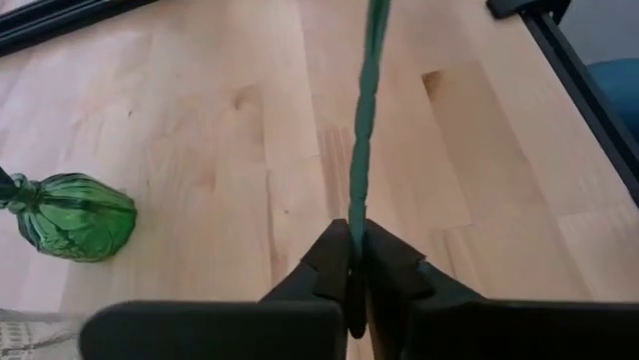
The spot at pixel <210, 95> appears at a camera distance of 12.8 inches.
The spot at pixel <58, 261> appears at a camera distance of 11.3 inches.
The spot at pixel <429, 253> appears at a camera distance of 8.2 inches.
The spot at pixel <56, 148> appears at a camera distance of 14.0 inches.
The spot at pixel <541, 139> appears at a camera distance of 8.6 inches.
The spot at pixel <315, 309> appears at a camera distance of 1.4 inches.
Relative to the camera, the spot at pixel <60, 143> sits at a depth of 14.1 inches.
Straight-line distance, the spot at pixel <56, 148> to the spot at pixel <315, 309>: 17.3 inches.
